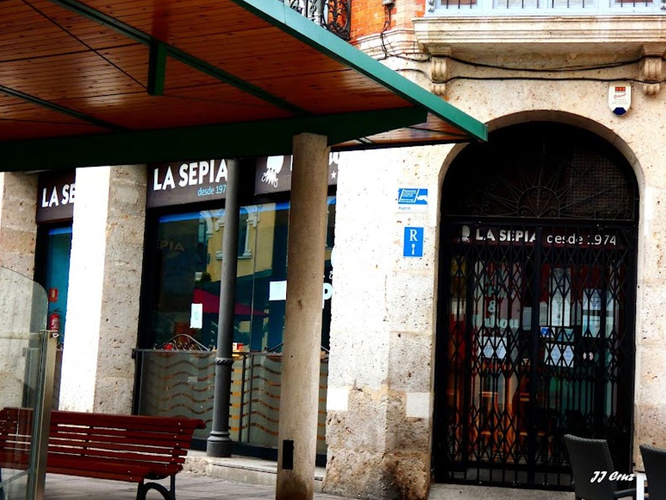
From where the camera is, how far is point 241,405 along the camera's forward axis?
535 inches

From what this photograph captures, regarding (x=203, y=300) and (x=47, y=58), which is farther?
(x=203, y=300)

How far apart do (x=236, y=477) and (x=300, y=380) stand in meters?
4.03

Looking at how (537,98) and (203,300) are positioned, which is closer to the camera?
(537,98)

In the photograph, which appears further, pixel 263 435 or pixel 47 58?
pixel 263 435

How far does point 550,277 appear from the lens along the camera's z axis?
11.7 m

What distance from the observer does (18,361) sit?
6667 mm

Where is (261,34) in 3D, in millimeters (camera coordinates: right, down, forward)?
(-459, -1386, 7044)

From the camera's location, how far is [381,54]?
467 inches

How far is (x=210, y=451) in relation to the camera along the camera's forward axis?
1312 cm

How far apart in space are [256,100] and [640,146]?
436 centimetres

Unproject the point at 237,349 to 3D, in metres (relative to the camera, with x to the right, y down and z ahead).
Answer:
(-1.22, 1.27, 13.93)

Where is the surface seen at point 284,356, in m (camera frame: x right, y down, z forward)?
(-0.40, 0.87, 8.95)

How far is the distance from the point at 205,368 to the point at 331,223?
9.42 feet

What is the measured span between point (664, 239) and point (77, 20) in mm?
6448

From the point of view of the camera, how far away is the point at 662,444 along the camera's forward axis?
10.7m

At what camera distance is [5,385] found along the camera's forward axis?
259 inches

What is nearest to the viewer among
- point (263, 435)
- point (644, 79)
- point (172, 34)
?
point (172, 34)

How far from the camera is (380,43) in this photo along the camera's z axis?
1188 cm

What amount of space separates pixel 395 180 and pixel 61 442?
430cm

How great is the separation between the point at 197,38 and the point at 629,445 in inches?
263

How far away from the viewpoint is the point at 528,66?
11418mm

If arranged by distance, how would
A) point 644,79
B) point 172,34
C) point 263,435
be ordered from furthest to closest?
point 263,435 → point 644,79 → point 172,34
